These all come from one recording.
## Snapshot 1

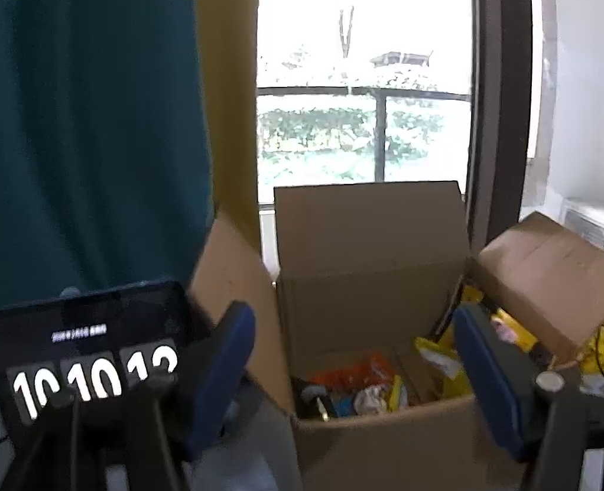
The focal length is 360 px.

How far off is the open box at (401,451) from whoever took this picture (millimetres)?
231 millimeters
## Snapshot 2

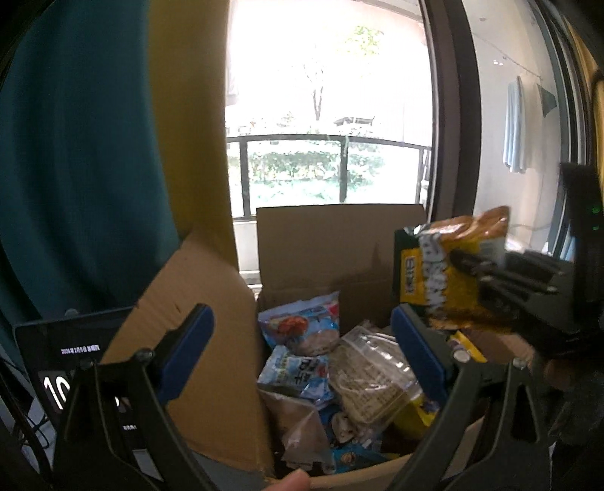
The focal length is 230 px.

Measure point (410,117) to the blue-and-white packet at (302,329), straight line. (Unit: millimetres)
2087 millimeters
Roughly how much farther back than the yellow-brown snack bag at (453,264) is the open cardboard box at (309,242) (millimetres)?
139 millimeters
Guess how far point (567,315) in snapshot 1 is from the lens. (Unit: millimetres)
297 millimeters
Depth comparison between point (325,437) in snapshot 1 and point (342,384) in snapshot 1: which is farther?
point (342,384) in snapshot 1
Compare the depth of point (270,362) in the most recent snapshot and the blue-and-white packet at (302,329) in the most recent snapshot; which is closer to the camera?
point (270,362) in the most recent snapshot
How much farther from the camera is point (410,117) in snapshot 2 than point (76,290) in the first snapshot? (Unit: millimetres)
1327 millimeters
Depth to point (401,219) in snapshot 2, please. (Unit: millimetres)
333 millimeters
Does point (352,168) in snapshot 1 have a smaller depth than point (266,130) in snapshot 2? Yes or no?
no
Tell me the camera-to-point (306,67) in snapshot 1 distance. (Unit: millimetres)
1695 millimeters
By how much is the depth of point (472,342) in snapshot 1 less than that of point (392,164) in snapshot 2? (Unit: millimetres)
1694 millimeters
